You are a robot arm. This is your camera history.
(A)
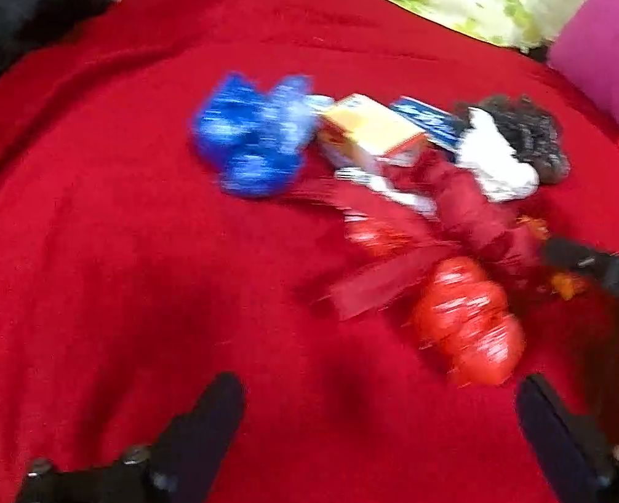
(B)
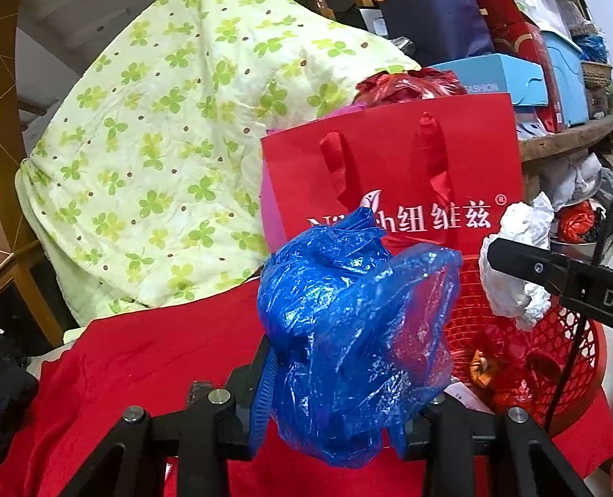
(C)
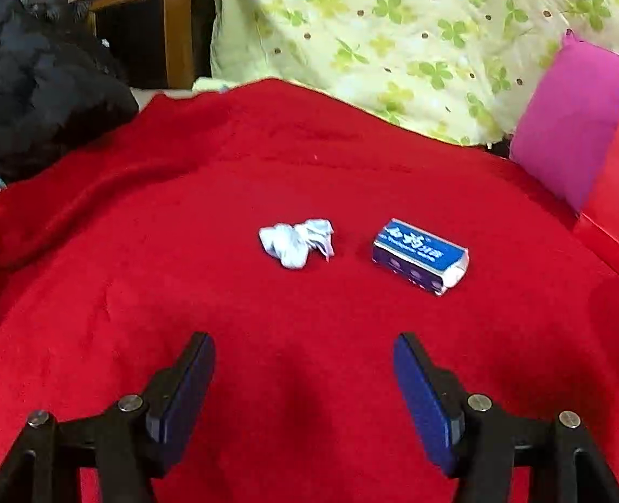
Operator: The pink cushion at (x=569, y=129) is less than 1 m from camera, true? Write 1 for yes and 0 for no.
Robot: 1
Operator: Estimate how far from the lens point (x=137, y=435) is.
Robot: 0.065 m
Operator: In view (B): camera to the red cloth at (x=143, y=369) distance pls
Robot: 0.552 m
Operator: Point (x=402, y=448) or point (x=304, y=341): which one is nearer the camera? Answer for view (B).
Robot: Point (x=402, y=448)
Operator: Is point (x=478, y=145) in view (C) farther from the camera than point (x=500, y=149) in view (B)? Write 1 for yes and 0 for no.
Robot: 1
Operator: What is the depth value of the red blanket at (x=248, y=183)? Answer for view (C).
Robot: 0.480 m
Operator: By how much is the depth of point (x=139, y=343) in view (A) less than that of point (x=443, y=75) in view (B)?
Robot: 0.208 m
